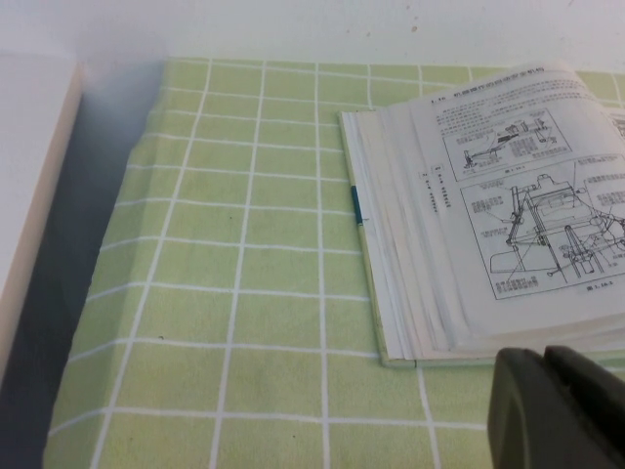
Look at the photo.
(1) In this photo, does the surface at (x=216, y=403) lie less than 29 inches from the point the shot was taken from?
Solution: yes
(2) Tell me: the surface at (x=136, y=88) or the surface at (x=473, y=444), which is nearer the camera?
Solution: the surface at (x=473, y=444)
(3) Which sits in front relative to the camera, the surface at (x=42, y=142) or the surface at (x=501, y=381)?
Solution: the surface at (x=501, y=381)
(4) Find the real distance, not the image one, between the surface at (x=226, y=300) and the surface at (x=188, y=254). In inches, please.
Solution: 1.9 inches
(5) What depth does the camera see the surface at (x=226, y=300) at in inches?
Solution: 14.1 inches
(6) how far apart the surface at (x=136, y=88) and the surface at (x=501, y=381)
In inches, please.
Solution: 22.3 inches
